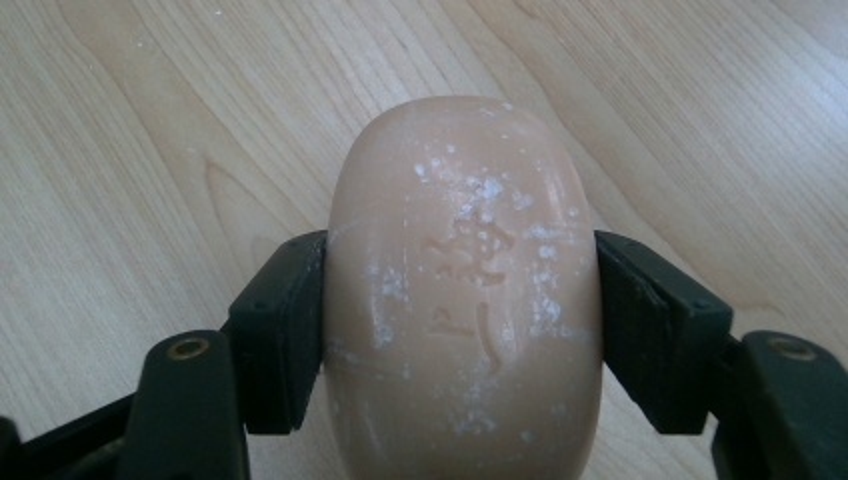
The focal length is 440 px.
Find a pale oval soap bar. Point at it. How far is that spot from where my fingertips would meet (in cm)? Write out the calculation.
Where the fingertips would meet: pixel (457, 265), depth ~ 11.2 cm
Pale oval soap bar: pixel (463, 297), depth ~ 6.8 cm
Ahead = object depth - fingertip depth = 6.8 - 11.2 = -4.4 cm
Right of the fingertips ~ -0.3 cm
Down from the fingertips ~ 0.2 cm
Straight-line distance = sqrt(ahead**2 + right**2 + down**2) = sqrt((-4.4)**2 + (-0.3)**2 + 0.2**2) = 4.4 cm
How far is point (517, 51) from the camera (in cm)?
16.0
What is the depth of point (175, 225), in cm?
14.2
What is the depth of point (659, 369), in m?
0.070
